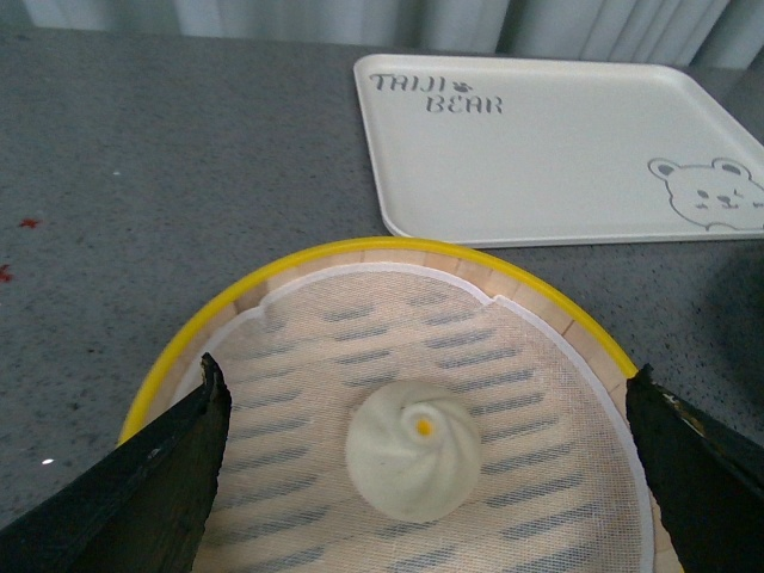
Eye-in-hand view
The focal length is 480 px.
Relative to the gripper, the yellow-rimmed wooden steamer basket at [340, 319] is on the left.
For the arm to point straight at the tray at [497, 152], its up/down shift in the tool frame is 3.3 centimetres down.
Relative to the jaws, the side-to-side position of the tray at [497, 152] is 9.4 centimetres right.
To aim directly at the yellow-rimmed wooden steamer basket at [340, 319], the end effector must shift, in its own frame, down.
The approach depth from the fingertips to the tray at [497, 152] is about 35.0 centimetres.
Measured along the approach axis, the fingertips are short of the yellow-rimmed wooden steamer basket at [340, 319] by 13.6 centimetres.
